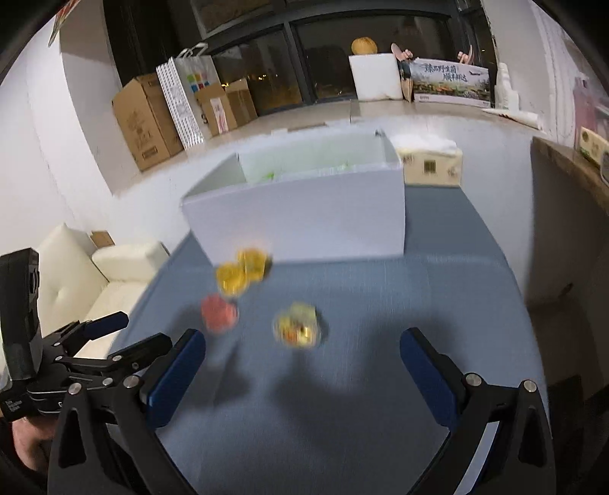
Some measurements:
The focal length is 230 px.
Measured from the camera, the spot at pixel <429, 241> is 28cm away.
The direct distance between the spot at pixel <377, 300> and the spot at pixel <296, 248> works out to 12cm.
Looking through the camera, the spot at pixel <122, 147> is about 70cm away.
